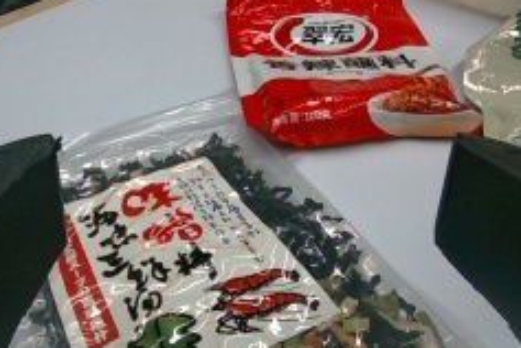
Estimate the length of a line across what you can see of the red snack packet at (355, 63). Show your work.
Real span ≈ 15.3 cm
Edges: (234, 63), (438, 63)
Span in pixels = 438 - 234 = 204 px
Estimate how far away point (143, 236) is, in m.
0.226
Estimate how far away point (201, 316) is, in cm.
18.9
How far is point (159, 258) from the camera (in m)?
0.215
